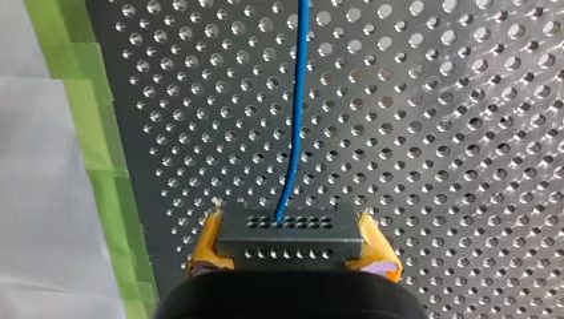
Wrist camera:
Out of the dark grey connector seen at (290, 233) and the surface at (351, 63), closest to the camera is the dark grey connector seen at (290, 233).
The surface at (411, 271) and the dark grey connector seen at (290, 233) are 26.6 cm apart.
In camera coordinates, the surface at (310, 103) has a depth of 29.6 cm.
Looking through the camera, the surface at (281, 103) is about 30.1 cm away.
Measured in 3D, the distance from the surface at (281, 103) to the surface at (519, 176) is 18.2 cm.
Checking the surface at (519, 176) against the surface at (411, 271), the farther from the camera turns out to be the surface at (411, 271).
The surface at (280, 43) is at a depth of 28.3 cm.
The image puts the surface at (362, 63) at a depth of 27.8 cm.
